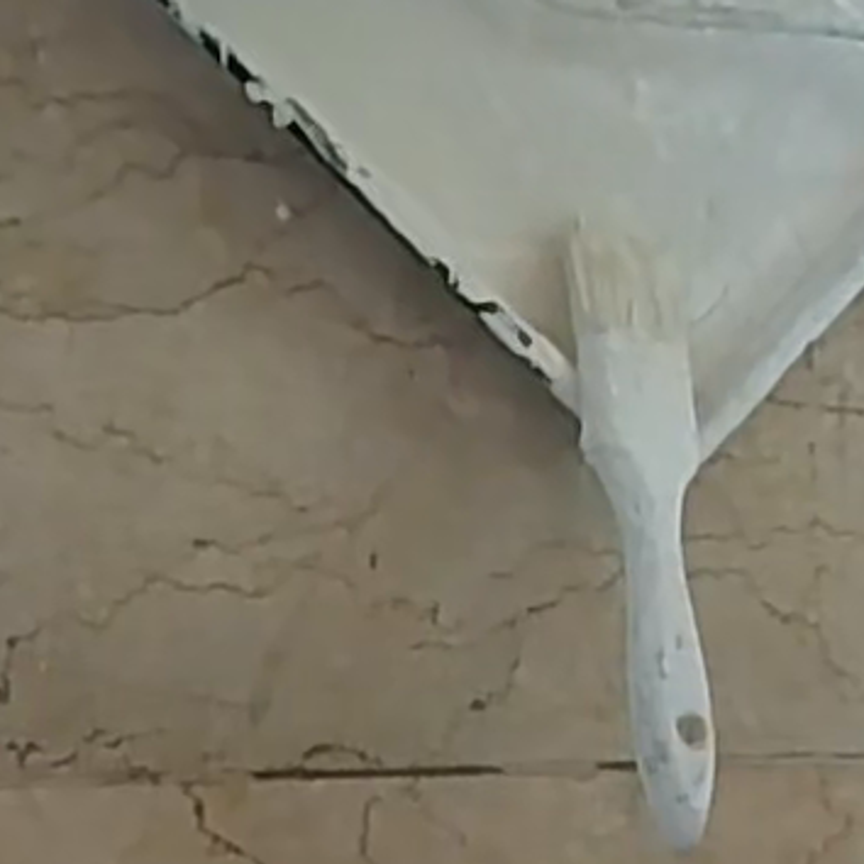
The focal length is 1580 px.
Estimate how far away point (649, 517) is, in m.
0.421
